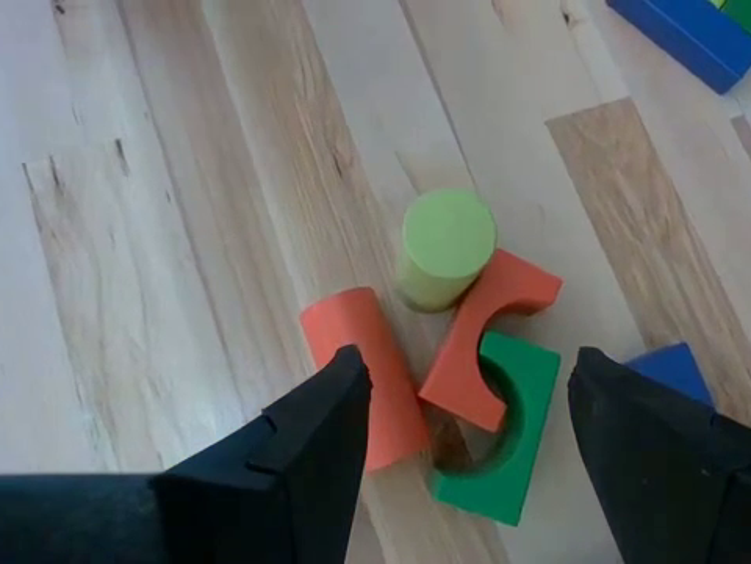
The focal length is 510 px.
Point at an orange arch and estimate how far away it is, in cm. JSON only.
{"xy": [477, 326], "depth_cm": 17.9}
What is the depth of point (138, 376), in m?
0.191
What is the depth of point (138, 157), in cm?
21.0
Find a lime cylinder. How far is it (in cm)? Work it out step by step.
Location: (440, 248)
Opposite edges: (401, 249), (495, 249)
Size in pixels = 495 - 401 = 94 px
Physical size ~ 2.9 cm
Depth = focal length * physical size / size in pixels = 510 * 2.9 / 94 = 15.7 cm
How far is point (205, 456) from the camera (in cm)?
6.2
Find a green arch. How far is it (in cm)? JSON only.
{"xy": [510, 431], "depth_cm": 18.1}
